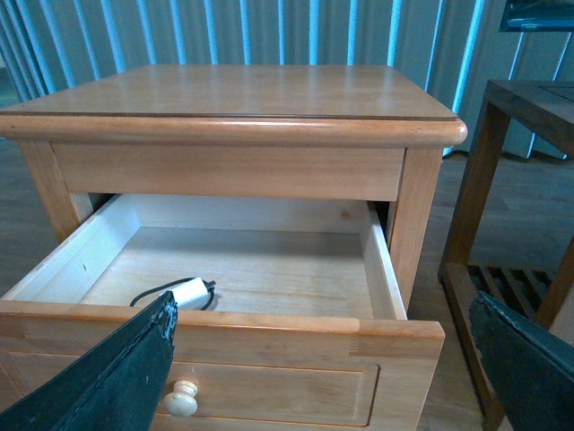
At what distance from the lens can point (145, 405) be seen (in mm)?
82

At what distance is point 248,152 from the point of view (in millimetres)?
366

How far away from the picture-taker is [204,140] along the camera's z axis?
35.5 cm

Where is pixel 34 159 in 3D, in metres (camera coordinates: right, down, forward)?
(-0.276, -0.066, 0.386)

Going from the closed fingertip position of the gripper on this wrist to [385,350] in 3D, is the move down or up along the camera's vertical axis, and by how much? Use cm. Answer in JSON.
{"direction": "down", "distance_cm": 6.7}

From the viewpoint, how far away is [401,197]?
1.263ft

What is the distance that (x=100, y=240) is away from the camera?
448 mm

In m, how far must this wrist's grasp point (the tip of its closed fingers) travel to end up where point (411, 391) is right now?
0.213

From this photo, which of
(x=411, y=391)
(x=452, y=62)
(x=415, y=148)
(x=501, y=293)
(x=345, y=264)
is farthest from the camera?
(x=452, y=62)

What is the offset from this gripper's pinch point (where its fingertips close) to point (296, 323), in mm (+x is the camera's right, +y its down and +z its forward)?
(-2, 48, 144)

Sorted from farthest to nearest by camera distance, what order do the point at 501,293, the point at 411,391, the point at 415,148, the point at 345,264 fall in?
the point at 501,293 → the point at 345,264 → the point at 415,148 → the point at 411,391

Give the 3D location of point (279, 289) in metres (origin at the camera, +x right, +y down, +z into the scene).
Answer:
(-0.010, 0.084, 0.432)

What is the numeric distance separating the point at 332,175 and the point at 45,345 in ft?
0.961

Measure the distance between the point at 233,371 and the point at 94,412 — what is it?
21.7cm

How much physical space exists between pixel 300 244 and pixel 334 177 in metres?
0.156

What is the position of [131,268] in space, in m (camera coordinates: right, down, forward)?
(-0.205, 0.063, 0.466)

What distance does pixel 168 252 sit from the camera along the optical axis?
0.495 metres

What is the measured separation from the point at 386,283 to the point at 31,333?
11.61 inches

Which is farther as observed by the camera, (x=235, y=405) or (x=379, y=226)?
(x=379, y=226)

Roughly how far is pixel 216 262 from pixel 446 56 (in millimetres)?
1389

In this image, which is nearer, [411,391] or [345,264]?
[411,391]

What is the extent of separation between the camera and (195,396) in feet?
0.931

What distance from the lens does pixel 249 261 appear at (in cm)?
47.8

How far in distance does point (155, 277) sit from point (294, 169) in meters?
0.228

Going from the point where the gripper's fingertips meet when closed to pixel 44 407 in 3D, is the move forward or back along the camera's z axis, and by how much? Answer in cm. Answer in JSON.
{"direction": "back", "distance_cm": 4.0}

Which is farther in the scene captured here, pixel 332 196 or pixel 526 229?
pixel 526 229

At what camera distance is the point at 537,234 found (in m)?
1.061
